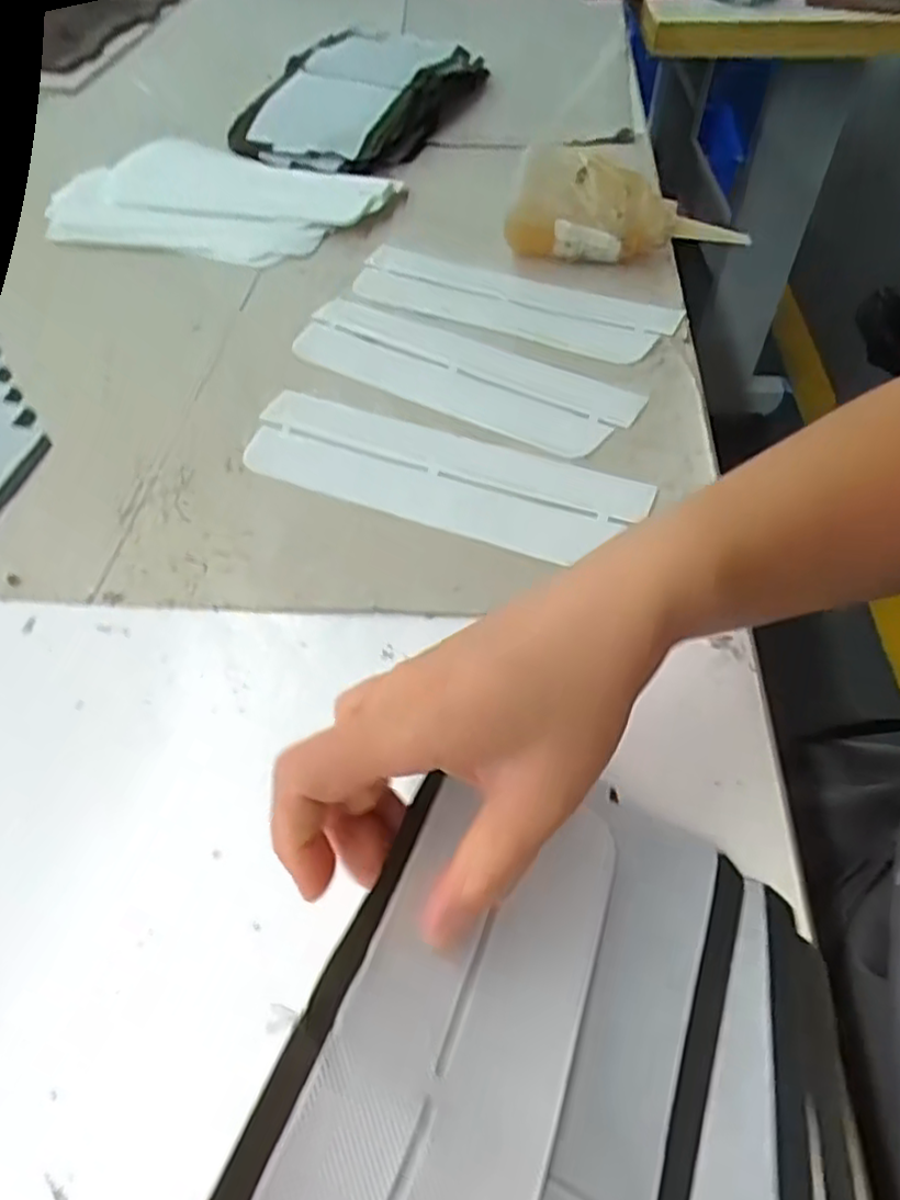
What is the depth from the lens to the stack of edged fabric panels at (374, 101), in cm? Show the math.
Edge pixels: (227, 142), (487, 70)
True span parallel to the image plane ≈ 25.0 cm
Span in pixels = √((487 − 227)² + (142 − 70)²) = 270 px
Focal length ≈ 740 px
Depth = focal length × true span / span in pixels = 740 × 25.0 / 270 = 68.5 cm
